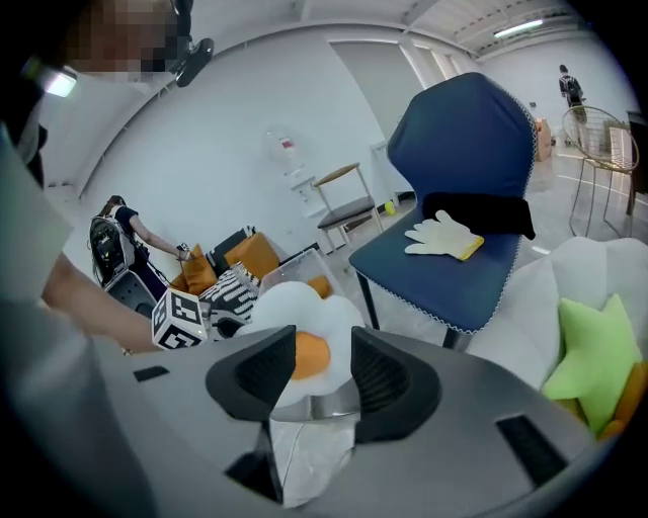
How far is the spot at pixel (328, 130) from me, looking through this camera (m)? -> 1.343 m
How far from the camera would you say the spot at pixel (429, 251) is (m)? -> 0.304 m
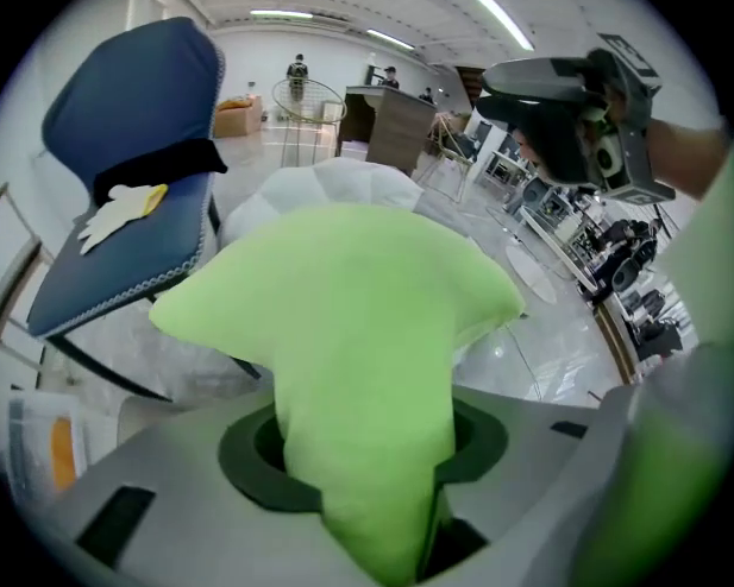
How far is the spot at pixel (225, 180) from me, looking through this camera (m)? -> 1.011 m
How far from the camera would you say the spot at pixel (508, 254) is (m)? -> 0.882 m
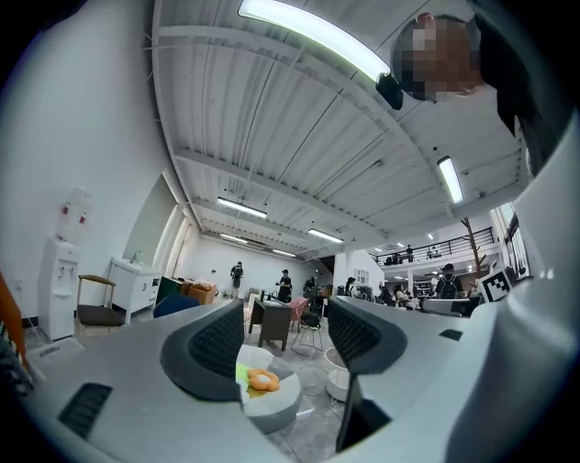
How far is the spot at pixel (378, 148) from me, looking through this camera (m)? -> 1.539 m
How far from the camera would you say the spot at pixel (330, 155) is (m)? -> 1.831 m
